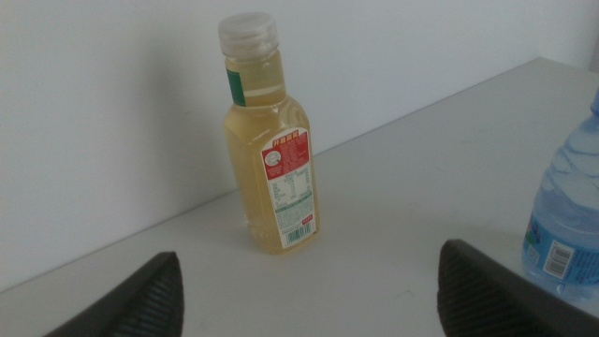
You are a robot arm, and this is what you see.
- the tall yellow-juice bottle at [271, 149] left or right of hand: left
- fingertip approach offset of the tall yellow-juice bottle at [271, 149]: 20.1 cm
